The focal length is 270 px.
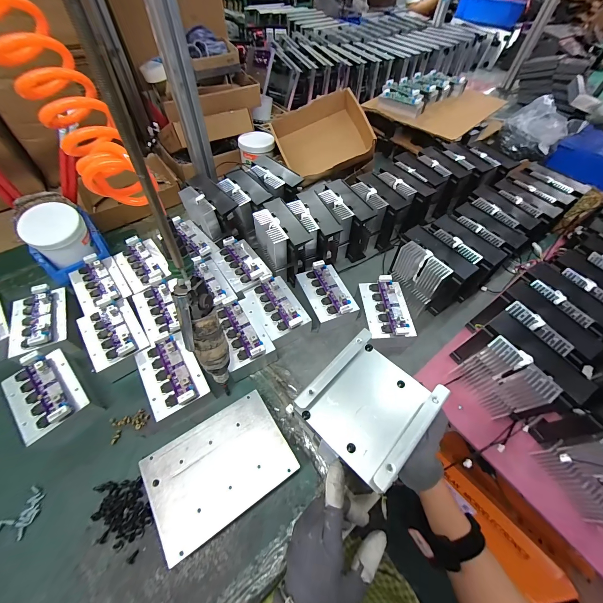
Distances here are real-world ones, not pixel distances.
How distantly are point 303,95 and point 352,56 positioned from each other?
0.229 metres

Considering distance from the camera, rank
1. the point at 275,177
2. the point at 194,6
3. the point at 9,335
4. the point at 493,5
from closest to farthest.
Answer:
the point at 9,335, the point at 275,177, the point at 194,6, the point at 493,5

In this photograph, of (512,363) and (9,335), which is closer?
(512,363)

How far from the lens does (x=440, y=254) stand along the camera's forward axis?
480 mm

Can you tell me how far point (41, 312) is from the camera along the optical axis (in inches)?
18.10

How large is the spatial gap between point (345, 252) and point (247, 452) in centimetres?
44.4

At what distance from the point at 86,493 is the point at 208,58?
3.187ft

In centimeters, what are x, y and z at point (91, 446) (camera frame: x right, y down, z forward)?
(-30.2, 20.8, 39.5)

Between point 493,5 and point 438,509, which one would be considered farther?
point 493,5

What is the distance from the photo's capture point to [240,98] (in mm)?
710

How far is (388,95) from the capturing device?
0.788 m

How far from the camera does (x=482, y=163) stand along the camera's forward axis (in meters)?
0.644

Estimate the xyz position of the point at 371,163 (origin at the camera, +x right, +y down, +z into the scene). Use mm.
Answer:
(173, -344, 684)

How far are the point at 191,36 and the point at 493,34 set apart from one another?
1.441m

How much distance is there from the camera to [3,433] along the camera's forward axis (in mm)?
370

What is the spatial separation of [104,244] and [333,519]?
0.617m

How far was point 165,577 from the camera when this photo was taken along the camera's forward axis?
1.063 ft

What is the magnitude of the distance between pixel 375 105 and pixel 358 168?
0.277 m

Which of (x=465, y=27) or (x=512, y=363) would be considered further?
(x=465, y=27)

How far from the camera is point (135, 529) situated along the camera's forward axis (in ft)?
1.131

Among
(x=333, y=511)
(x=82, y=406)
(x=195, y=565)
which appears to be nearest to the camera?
(x=333, y=511)

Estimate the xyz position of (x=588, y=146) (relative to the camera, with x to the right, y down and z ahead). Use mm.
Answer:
(851, -458, 815)

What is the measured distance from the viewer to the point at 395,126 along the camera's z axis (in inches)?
32.54
